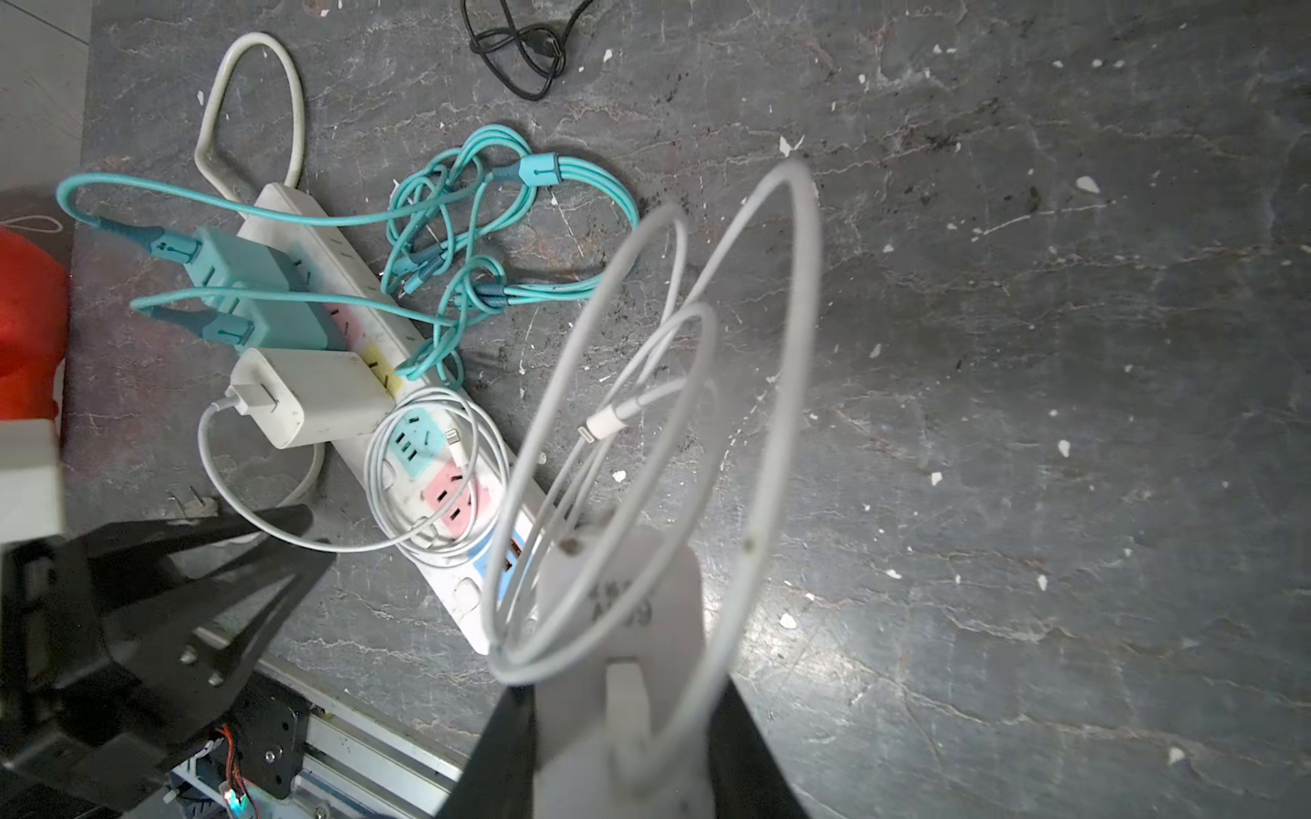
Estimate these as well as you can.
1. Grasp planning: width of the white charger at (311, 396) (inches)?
Maybe 2.0 inches.
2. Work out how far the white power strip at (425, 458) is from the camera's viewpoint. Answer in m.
Roughly 0.263 metres.
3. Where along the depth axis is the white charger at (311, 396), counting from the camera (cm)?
The camera is 22.4 centimetres from the white charger at (311, 396).
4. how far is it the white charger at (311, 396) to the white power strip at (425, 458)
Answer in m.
That's roughly 0.064 metres.
